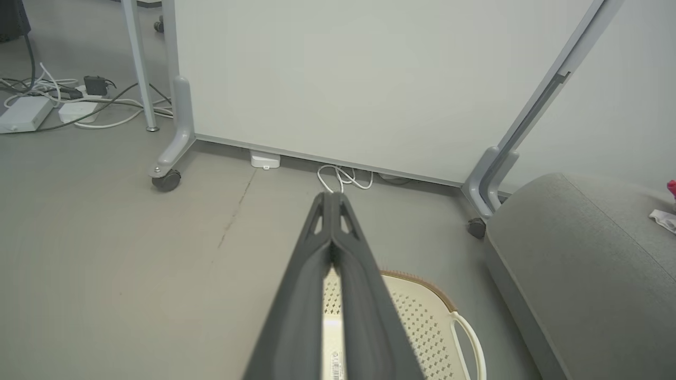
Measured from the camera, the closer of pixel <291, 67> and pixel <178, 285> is pixel <178, 285>.
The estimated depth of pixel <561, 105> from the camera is 745 millimetres.
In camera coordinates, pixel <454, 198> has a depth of 982 millimetres.
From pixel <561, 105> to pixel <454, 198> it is 434 millimetres.
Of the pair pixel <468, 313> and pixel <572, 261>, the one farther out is pixel <468, 313>.
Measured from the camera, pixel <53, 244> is 496 millimetres away.
